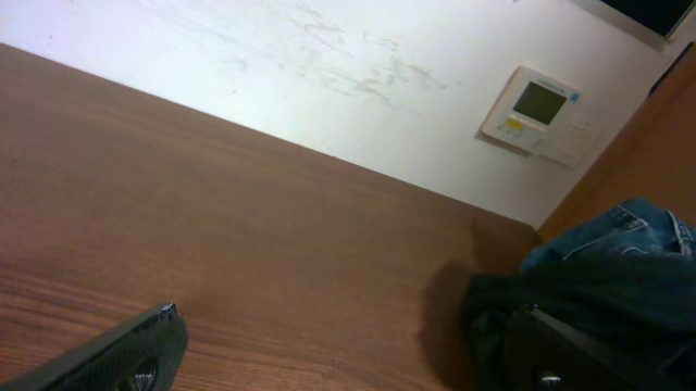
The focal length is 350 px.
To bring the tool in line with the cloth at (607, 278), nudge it right.
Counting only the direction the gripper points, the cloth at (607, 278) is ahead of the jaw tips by 0.163 m.
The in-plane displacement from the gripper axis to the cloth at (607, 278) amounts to 0.215 m right and 0.111 m down.
